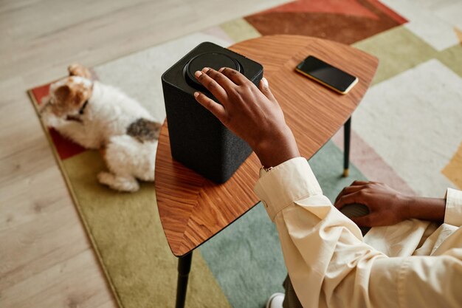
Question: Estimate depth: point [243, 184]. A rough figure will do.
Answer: Its depth is about 43 in.

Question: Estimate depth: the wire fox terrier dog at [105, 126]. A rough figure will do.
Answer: Its depth is about 62 in.

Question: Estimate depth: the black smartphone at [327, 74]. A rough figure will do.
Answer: Its depth is about 50 in.

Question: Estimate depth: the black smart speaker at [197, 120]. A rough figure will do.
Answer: Its depth is about 39 in.

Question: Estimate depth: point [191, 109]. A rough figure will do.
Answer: Its depth is about 38 in.

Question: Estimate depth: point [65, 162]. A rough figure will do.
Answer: Its depth is about 63 in.

